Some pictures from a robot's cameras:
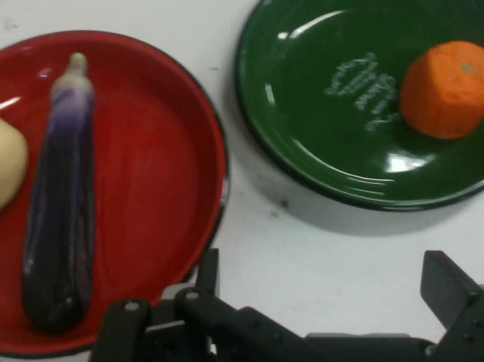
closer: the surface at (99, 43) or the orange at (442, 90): The orange at (442, 90).
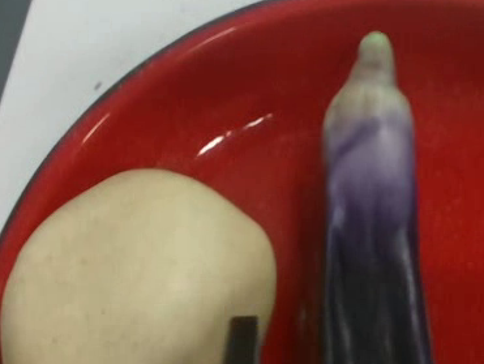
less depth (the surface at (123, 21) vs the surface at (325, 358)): The surface at (325, 358).
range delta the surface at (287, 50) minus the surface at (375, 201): 0.043 meters.
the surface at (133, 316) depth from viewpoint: 0.207 meters.
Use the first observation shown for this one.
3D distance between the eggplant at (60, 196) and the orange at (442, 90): 0.271 meters.
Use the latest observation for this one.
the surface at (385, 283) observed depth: 0.226 meters.
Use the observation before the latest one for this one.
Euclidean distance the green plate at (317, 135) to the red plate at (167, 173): 0.118 meters.
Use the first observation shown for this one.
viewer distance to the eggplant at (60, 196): 0.316 meters.
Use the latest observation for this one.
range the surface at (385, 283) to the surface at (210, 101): 0.098 meters.
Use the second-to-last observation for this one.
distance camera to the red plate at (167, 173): 0.347 meters.
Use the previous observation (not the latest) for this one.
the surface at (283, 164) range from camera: 0.317 meters.
